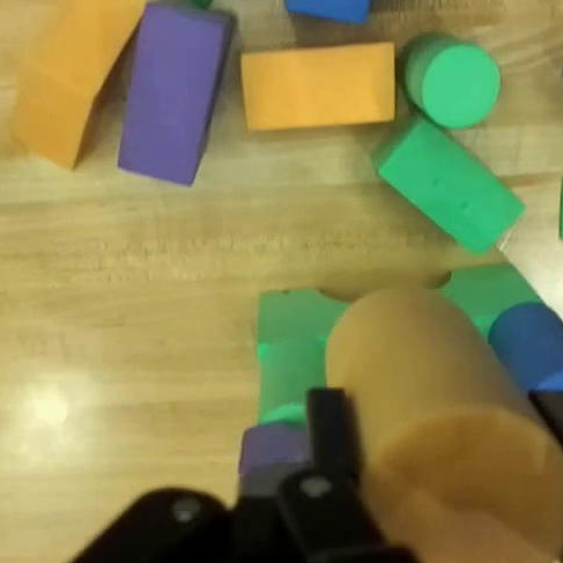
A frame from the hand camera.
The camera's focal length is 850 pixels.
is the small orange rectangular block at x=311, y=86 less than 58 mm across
Yes
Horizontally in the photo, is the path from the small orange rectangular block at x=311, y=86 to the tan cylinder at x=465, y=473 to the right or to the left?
right
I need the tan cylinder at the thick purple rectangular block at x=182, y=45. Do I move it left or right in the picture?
left
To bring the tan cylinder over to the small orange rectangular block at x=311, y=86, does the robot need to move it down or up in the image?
up
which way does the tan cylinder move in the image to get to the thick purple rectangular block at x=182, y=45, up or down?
up
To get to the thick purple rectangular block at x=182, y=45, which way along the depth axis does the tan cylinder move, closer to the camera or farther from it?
farther
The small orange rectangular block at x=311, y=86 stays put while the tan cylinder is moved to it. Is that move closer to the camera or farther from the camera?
farther
